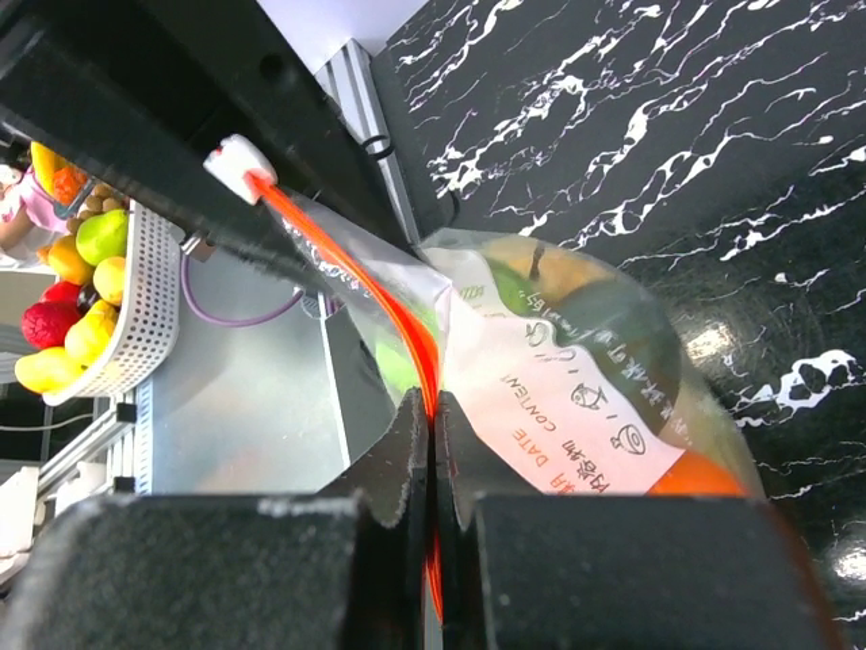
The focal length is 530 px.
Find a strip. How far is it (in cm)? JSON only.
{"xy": [405, 321], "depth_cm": 15.0}
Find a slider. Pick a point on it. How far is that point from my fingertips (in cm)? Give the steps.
Where the fingertips would meet: pixel (432, 400), depth ≈ 14.9 cm
Slider: pixel (240, 165), depth ≈ 14.4 cm
Ahead = object depth - fingertip depth = 14.4 - 14.9 = -0.5 cm
Right of the fingertips ≈ -5.2 cm
Down from the fingertips ≈ -6.4 cm
Distance = √(ahead² + right² + down²) = √((-0.5)² + (-5.2)² + (-6.4)²) = 8.3 cm
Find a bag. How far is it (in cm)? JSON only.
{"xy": [582, 393], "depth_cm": 16.6}
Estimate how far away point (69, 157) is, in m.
0.130
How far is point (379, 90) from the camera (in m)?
0.608
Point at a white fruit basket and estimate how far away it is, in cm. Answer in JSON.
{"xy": [103, 291], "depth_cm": 67.6}
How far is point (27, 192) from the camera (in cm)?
111.2
